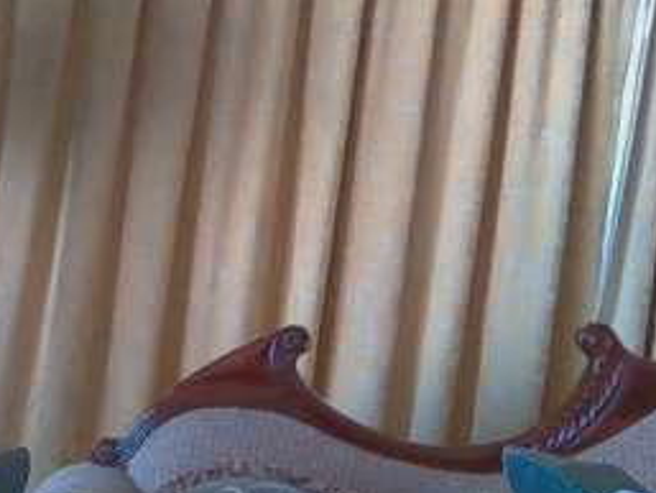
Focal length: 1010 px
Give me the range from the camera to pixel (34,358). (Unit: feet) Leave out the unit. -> 8.0
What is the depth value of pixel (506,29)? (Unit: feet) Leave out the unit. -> 8.0
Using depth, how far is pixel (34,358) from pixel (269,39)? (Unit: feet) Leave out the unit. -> 3.2
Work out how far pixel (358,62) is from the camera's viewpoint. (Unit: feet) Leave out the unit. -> 7.9
